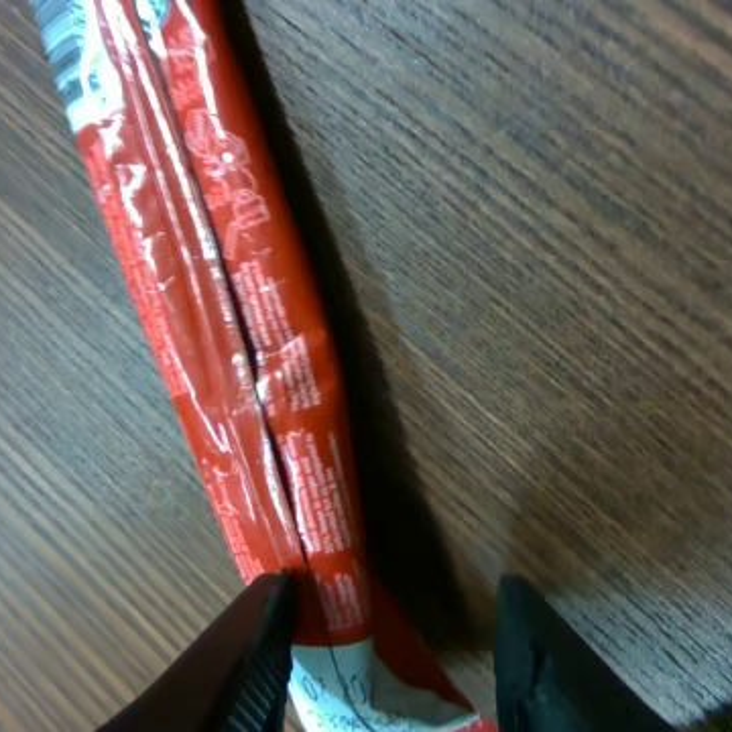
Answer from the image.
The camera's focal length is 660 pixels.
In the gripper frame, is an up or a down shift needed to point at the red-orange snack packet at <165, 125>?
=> Up
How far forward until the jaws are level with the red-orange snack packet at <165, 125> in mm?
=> 22 millimeters
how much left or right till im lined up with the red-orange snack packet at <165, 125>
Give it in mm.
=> Left 31 millimeters
